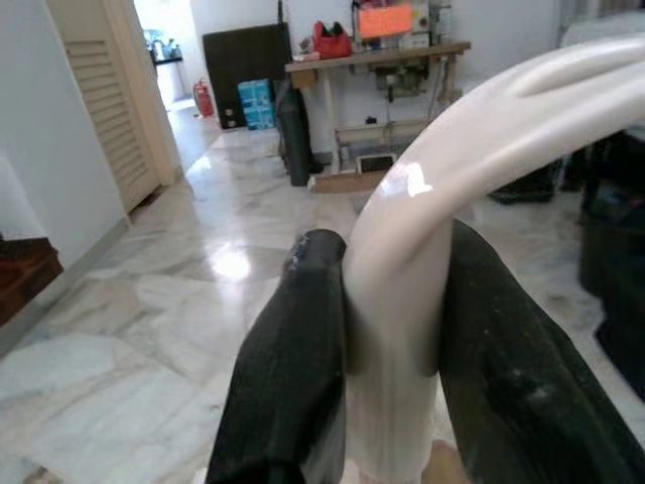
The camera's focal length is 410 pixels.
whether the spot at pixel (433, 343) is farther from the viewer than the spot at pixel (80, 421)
No
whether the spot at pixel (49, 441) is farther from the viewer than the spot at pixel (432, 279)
Yes
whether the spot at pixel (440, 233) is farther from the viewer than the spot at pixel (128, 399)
No
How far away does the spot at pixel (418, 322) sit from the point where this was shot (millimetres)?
71
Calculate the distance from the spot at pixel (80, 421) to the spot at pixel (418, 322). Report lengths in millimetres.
1258
